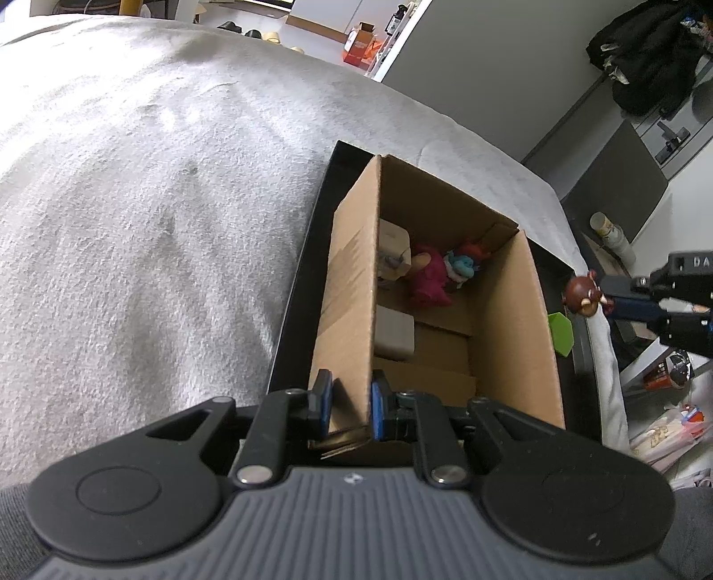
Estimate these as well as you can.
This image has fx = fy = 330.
Input: Pixel (395, 152) or the cardboard box seen at (512, 330), farther from camera?
Output: Measured from the camera, the farther of pixel (395, 152) and the cardboard box seen at (512, 330) is pixel (395, 152).
Input: camera to pixel (104, 403) distance pls
Output: Relative to the camera, pixel (104, 403) sits at a depth of 15.8 centimetres.
Input: Checking: how far is pixel (505, 381) from my camera right now?
Output: The estimated depth of pixel (505, 381) from the camera is 22.6 centimetres.
Input: Please verify whether the lens is less than 78 centimetres from pixel (586, 349). Reply YES or NO.
Output: YES
